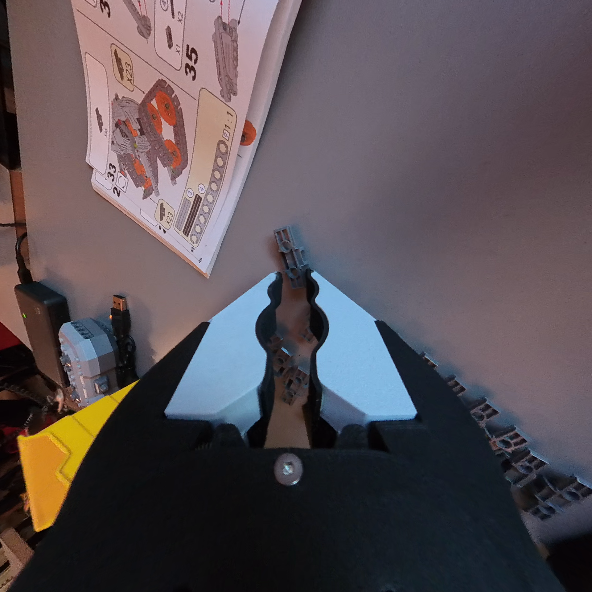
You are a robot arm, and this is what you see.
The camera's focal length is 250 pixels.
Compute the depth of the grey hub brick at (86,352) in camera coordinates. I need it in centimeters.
Estimated at 22.8 centimeters.
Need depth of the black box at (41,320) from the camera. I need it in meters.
0.277 meters, roughly.
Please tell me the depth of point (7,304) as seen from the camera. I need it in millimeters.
Its depth is about 354 millimeters.
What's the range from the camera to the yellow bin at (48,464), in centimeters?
19.9 centimeters or so.
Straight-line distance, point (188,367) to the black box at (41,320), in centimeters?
32.0 centimeters or so.
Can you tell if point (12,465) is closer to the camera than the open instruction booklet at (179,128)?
no
